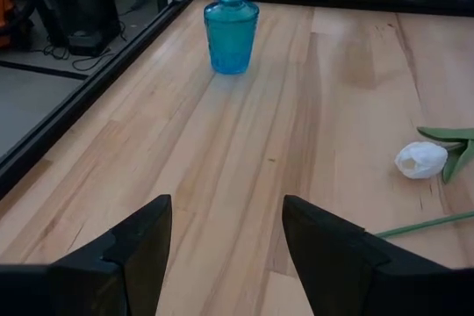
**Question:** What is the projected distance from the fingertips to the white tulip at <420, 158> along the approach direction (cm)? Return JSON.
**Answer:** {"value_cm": 13.0}

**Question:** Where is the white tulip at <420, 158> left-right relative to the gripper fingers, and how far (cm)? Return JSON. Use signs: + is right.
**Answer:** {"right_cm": 17.3}

